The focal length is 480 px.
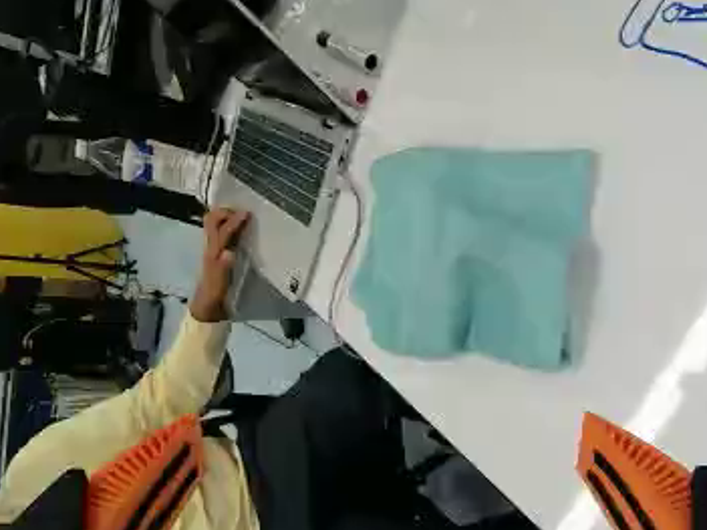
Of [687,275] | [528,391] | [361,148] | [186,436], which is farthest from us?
[361,148]

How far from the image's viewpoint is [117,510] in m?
0.13

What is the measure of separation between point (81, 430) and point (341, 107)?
71.3 centimetres

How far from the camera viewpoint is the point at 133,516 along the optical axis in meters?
0.13

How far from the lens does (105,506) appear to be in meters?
0.13

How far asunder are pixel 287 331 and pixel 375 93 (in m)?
1.55

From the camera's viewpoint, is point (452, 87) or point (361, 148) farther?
point (361, 148)

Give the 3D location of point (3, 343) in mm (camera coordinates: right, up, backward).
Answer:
(-2187, -502, -3113)

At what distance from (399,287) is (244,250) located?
35.5 cm

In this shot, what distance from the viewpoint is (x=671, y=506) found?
0.377 ft

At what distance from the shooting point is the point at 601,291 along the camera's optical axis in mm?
326

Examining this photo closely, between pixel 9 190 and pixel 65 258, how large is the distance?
3095 mm

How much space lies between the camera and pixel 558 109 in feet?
1.22

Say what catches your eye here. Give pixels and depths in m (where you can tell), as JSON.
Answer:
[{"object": "thin cable", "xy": [357, 224]}, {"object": "marker", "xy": [349, 53], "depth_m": 0.577}]

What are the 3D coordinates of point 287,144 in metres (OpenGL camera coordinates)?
(-0.086, 0.157, -0.667)

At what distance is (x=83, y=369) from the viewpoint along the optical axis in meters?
3.46

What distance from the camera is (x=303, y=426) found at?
831mm

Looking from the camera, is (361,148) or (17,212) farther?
(17,212)
